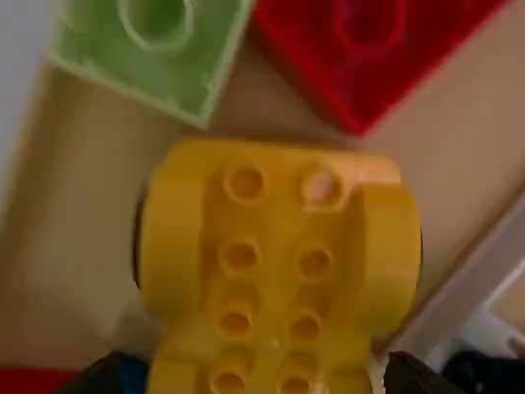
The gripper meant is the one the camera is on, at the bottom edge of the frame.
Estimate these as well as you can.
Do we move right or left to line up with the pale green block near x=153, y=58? left
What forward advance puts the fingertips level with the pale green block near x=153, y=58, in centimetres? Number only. 1.0
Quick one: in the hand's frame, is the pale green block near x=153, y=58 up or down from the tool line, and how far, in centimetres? 7.1 up
